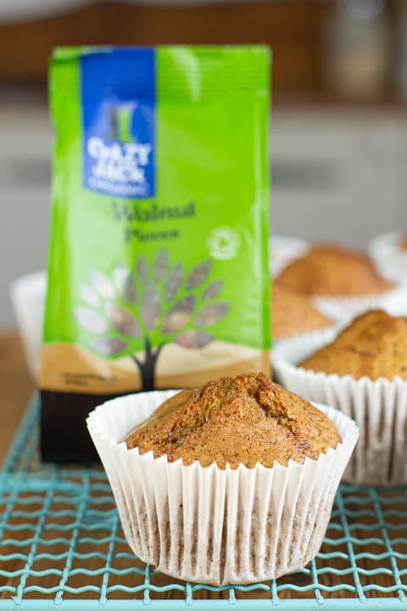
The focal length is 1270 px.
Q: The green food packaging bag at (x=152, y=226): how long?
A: Approx. 16.6 centimeters
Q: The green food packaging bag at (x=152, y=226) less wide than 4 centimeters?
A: No
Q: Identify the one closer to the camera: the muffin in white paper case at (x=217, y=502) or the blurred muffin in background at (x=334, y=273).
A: The muffin in white paper case
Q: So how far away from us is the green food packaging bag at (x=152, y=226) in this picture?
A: Approx. 50.3 centimeters
